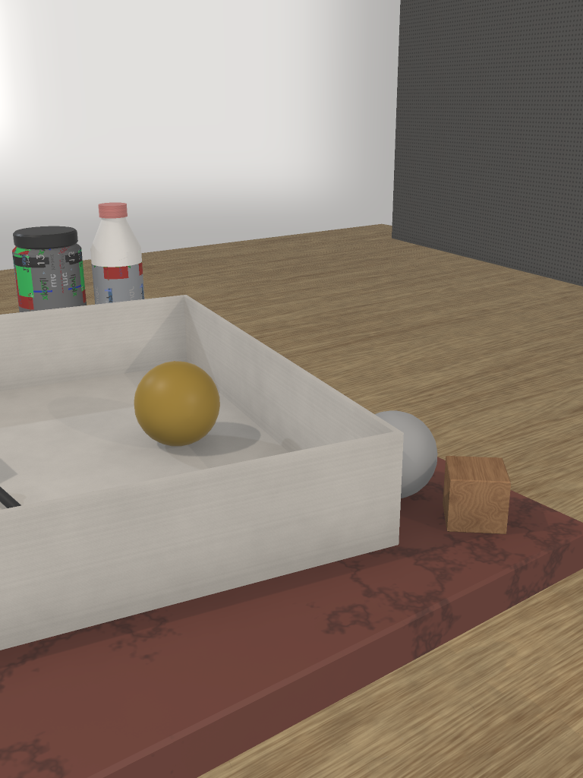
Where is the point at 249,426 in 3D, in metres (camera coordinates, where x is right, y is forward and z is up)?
(-0.035, 0.681, -0.031)

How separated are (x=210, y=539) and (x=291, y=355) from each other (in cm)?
291.2

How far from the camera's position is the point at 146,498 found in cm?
42.0

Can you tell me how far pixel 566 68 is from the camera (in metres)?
4.39

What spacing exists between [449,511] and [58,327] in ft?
1.42

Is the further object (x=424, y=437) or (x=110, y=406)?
(x=110, y=406)

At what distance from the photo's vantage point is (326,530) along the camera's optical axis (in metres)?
0.48

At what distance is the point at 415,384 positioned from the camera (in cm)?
300.5

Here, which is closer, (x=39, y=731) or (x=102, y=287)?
(x=39, y=731)

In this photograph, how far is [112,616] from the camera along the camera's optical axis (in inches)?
17.05

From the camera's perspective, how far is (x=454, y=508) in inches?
20.23

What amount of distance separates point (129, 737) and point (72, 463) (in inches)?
11.52

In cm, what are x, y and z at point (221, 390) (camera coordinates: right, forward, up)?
(-6.5, 75.5, -0.2)

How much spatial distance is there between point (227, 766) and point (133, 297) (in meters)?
0.81

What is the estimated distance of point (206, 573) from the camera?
450 mm

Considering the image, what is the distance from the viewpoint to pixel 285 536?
1.529 ft

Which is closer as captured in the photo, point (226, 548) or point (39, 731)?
point (39, 731)
